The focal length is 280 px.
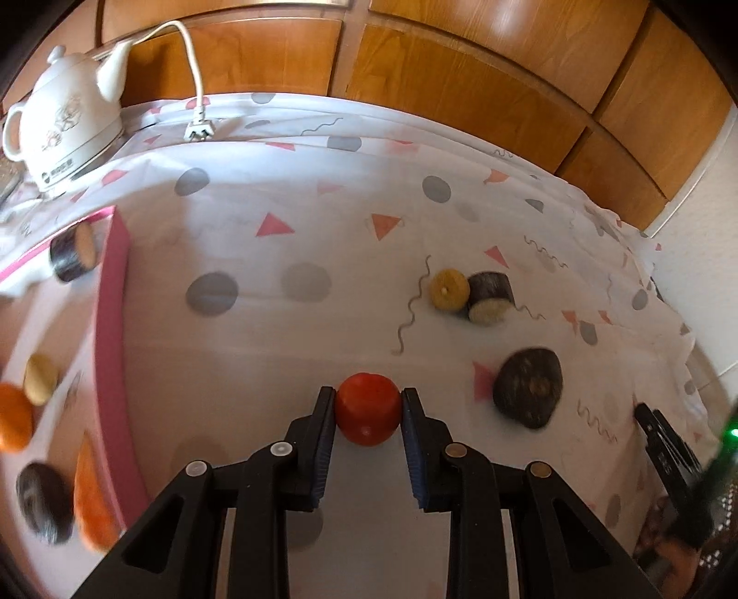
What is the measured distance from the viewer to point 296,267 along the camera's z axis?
16.4cm

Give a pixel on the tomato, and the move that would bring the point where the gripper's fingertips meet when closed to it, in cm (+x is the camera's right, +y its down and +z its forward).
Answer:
(367, 409), offset (0.0, -0.1, -2.6)

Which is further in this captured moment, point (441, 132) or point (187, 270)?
point (441, 132)

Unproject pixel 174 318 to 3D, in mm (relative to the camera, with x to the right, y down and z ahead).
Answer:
(-103, -2, 126)

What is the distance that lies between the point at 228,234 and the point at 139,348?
0.300 feet

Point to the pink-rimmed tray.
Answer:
(110, 332)

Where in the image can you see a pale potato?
[41,378]

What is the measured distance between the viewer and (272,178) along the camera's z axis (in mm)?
199

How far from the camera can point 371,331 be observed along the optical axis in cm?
15.6

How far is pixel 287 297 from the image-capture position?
0.152 m

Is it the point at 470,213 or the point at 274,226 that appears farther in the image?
the point at 470,213

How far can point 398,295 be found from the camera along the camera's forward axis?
175mm

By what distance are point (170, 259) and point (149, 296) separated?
0.029 meters

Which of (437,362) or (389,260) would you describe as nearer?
(437,362)

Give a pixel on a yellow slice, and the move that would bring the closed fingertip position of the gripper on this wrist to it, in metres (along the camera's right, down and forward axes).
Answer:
[449, 290], offset (0.050, -0.053, 0.035)

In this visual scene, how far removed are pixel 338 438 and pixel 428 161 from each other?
0.821 ft

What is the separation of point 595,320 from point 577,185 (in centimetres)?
32.5

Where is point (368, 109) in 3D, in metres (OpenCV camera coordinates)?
(0.002, -0.262, 0.280)

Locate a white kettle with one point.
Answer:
[64, 123]

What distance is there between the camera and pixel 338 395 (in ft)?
0.367

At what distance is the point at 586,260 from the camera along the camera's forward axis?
0.837 ft

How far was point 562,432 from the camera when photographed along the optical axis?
0.152m

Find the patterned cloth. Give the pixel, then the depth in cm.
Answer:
(277, 323), 14.3 cm
